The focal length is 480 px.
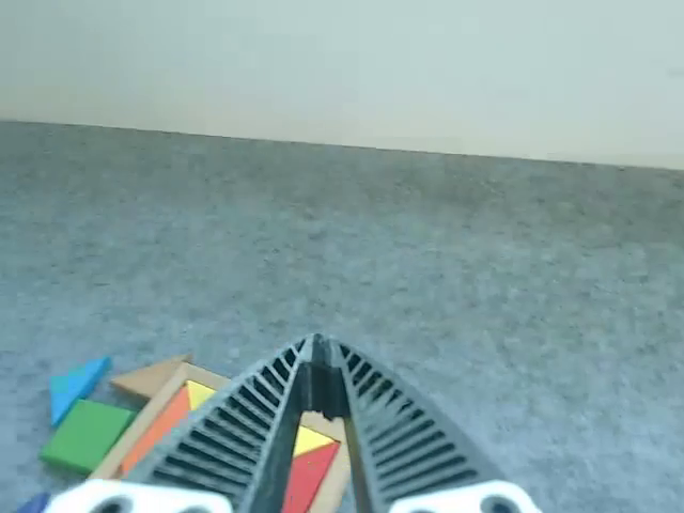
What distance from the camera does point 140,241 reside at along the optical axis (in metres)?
0.39

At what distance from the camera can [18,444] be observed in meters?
0.27

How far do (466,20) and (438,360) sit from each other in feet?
0.88

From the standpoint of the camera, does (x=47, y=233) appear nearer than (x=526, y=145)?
Yes

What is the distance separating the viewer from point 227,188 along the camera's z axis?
0.43m

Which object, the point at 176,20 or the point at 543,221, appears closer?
the point at 543,221

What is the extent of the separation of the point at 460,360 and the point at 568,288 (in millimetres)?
98

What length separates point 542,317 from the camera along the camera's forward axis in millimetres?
309

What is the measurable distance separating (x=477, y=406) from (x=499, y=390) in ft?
0.06

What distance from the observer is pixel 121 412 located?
10.56 inches

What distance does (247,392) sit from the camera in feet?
0.33

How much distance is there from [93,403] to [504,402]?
230 millimetres

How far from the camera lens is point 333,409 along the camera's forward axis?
11.4 centimetres

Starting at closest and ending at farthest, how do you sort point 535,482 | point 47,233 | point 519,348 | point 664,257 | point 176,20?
1. point 535,482
2. point 519,348
3. point 664,257
4. point 47,233
5. point 176,20

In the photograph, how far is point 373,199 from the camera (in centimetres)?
41.1

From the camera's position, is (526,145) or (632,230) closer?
(632,230)

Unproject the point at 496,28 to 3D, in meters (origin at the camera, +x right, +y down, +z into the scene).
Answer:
(0.113, -0.181, 0.383)

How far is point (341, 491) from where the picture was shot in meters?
0.23

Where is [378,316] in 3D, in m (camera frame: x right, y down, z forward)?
(0.017, 0.040, 0.317)

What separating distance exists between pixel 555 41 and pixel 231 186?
29.4cm

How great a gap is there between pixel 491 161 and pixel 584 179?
0.08 meters

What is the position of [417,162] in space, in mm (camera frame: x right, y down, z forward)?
(60, -88, 449)

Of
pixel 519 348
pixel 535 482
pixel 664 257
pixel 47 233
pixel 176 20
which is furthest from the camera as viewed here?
pixel 176 20
